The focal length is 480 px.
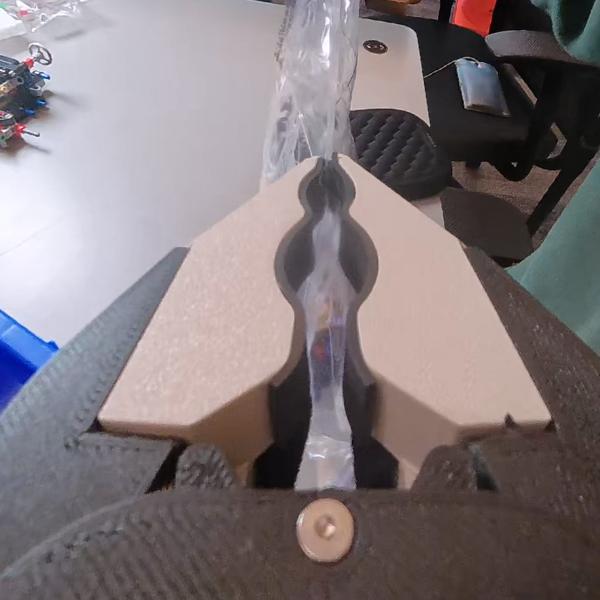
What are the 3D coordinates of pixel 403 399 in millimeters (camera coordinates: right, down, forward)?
(15, 13, 71)

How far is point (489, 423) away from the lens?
0.223ft

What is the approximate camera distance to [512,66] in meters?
1.145

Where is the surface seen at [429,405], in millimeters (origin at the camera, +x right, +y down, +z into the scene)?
(18, 14, 70)

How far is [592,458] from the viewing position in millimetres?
64

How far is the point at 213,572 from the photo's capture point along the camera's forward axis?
5.4 centimetres

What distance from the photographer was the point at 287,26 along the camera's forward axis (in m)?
0.162

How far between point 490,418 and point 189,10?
69.2 cm

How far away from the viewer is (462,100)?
1010 millimetres

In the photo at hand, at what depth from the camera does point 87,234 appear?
1.328ft

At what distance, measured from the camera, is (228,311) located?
3.32 inches

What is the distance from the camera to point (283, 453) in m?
0.307

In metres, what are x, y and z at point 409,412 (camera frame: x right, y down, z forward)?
(0.016, 0.015, 0.071)
